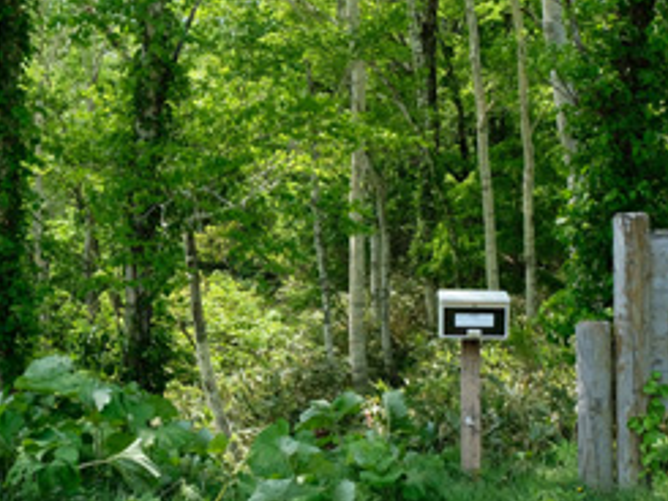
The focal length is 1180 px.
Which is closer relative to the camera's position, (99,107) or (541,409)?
(541,409)

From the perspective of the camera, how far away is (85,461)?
6.29 m

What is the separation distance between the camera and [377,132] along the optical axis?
593 inches

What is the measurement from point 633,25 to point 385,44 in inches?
423

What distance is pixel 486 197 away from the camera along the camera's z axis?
17.4m

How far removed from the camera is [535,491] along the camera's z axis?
22.3 feet

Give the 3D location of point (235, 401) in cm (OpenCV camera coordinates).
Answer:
(-147, 226, 1766)

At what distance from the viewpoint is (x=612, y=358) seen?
6885 mm

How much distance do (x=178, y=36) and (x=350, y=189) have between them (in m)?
6.02

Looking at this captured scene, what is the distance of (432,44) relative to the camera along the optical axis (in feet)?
73.0

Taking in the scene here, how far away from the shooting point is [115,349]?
46.0ft

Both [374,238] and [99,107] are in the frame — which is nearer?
[99,107]

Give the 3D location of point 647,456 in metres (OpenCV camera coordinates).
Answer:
(1.76, 1.15, 6.69)

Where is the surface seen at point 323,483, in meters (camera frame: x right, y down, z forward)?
(-0.06, 1.19, 6.06)

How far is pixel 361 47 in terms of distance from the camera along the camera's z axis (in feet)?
54.3

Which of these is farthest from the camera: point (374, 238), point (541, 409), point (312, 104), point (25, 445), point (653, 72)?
point (374, 238)

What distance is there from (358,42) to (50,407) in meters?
10.5

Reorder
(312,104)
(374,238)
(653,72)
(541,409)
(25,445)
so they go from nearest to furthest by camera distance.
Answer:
(25,445)
(653,72)
(541,409)
(312,104)
(374,238)

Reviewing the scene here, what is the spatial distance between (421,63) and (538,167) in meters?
3.13

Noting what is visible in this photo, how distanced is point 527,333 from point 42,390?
7.96m

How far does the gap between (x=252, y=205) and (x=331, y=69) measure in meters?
6.61

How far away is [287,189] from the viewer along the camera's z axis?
13.1 metres

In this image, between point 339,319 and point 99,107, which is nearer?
point 99,107
